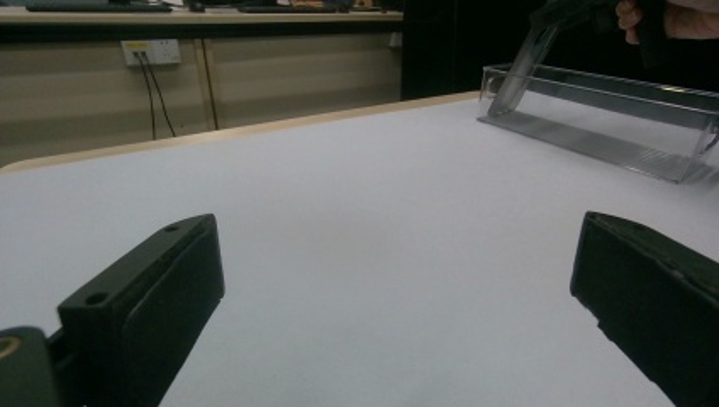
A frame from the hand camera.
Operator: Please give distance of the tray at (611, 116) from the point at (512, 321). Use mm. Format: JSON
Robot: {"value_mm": 308}
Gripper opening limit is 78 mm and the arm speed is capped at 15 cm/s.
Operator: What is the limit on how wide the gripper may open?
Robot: The gripper opening limit is 78 mm.
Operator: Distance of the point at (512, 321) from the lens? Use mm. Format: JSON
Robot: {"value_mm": 206}
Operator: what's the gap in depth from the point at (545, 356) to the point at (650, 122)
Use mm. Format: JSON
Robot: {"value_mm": 182}
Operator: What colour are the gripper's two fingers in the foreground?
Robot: Black or very dark grey
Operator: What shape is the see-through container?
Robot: It is a long rectangular box.
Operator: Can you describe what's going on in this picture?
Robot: A pair of dark gripper fingers reaches over a mostly empty pale tabletop. At the upper right, a hand holds a dark device whose tip reaches into a clear container. Behind the table there is a panelled wall with a socket and cables, and another surface with items on it.
